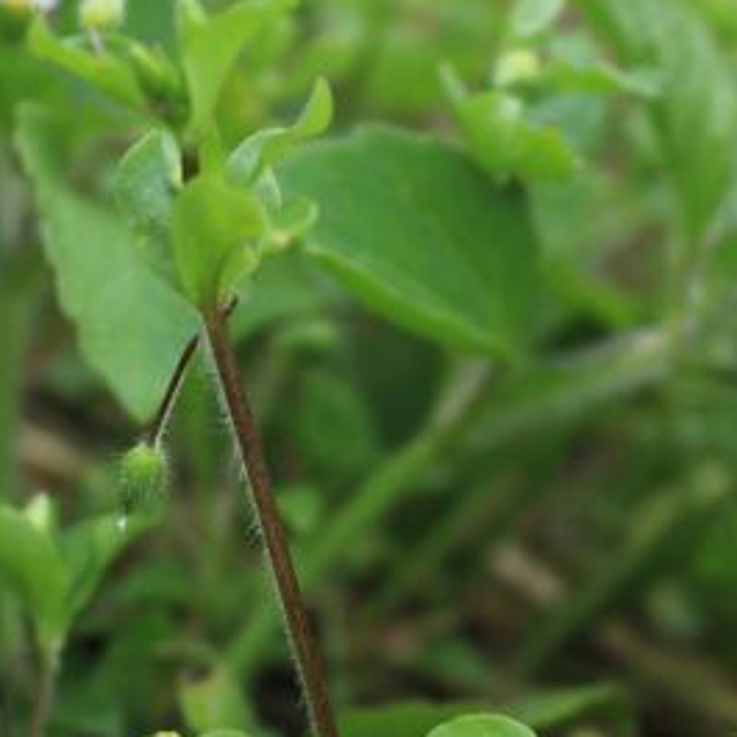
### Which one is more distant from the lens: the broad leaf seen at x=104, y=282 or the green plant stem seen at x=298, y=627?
the broad leaf

